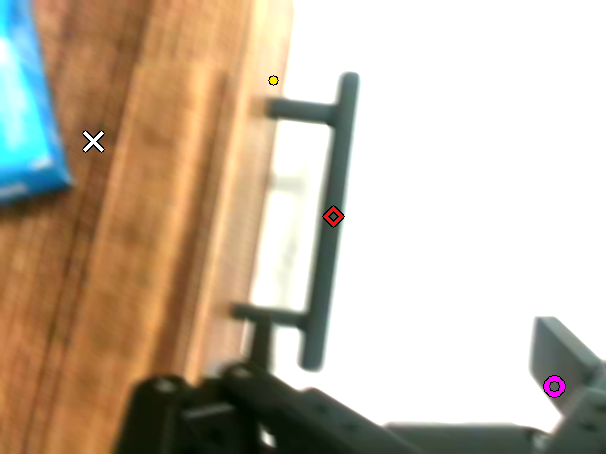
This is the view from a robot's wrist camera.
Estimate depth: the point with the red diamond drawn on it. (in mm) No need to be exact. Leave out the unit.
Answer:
324
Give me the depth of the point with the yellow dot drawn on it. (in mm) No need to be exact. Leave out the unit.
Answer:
348
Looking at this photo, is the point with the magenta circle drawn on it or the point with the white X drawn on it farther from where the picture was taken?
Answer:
point with the white X drawn on it
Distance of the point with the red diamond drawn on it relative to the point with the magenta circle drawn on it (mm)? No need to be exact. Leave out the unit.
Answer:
183
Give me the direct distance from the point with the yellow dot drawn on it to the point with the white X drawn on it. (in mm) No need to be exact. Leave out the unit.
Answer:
123
